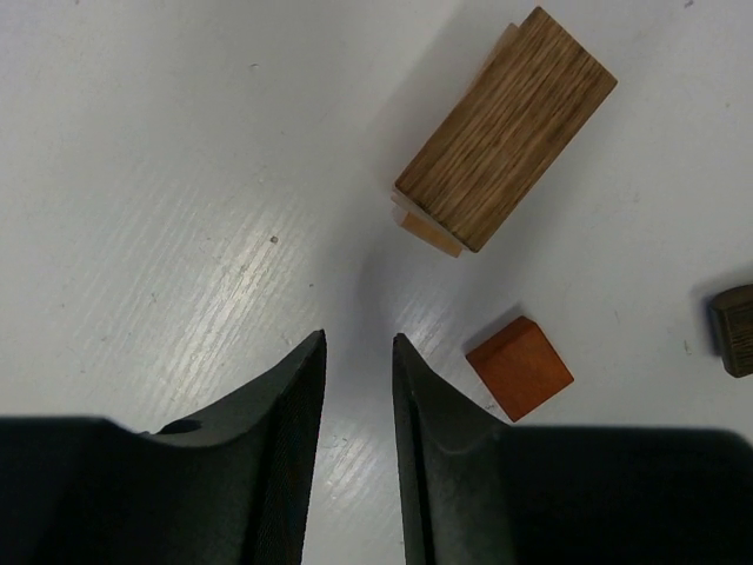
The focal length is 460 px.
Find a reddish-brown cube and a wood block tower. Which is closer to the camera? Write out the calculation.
Reddish-brown cube: pixel (518, 369), depth ≈ 17.8 cm
Wood block tower: pixel (506, 131), depth ≈ 12.1 cm
Comparison: 12.1 < 17.8
Closer to the camera: wood block tower
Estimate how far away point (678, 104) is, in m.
0.179
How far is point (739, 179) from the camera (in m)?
0.185
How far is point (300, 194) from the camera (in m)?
0.178
